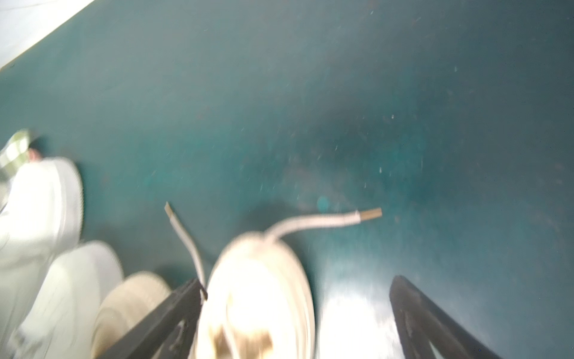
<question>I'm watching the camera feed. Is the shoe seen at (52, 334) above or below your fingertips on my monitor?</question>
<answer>below</answer>
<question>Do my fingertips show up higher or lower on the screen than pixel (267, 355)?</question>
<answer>higher</answer>
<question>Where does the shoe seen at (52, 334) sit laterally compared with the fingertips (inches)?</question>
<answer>10.9 to the left</answer>
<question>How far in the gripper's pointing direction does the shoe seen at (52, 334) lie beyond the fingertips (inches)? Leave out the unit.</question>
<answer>2.7</answer>
